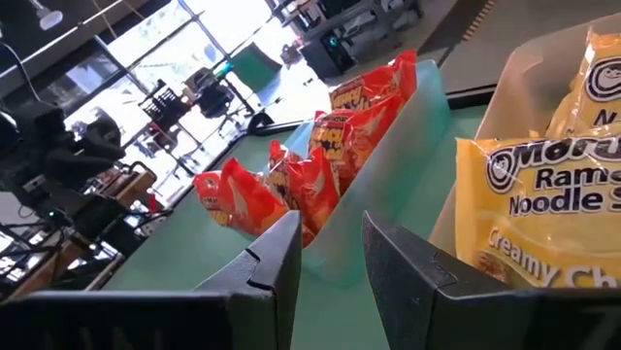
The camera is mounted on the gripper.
**The surface at (177, 62) vs the tan bin at (513, 58): how much deeper into the scene is the first (cm)? Round it. Spell it out.**
Three hundred one centimetres

**Length of the straight line joining the tan bin at (513, 58) and the surface at (181, 33) (cm)? Round it. Spell it out.**
Three hundred fifty-seven centimetres

**Which object, the surface at (173, 227) or the surface at (212, 37), has more distance to the camera?**
The surface at (212, 37)

**Can you tell if the surface at (221, 223) is closer to the camera than the surface at (181, 33)? Write 1 for yes and 0 for no.**
1

**Depth check: which is nearer the camera, the surface at (537, 17) or the surface at (121, 39)?**
The surface at (537, 17)

